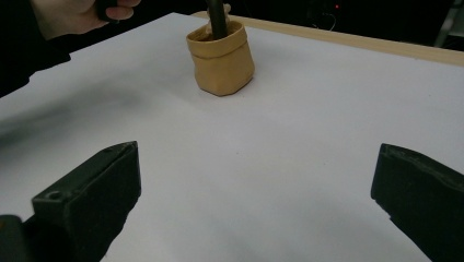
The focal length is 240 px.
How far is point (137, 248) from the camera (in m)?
0.187
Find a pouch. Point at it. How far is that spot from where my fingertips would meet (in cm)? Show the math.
Where the fingertips would meet: at (250, 144), depth ≈ 11.2 cm
Pouch: at (221, 60), depth ≈ 29.0 cm
Forward = object depth - fingertip depth = 29.0 - 11.2 = 17.8 cm
Right of the fingertips ≈ -2.1 cm
Down from the fingertips ≈ -9.2 cm
Total distance = √(forward² + right² + down²) = √(17.8² + (-2.1)² + (-9.2)²) = 20.1 cm
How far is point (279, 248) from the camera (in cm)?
17.0
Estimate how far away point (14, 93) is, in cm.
44.0
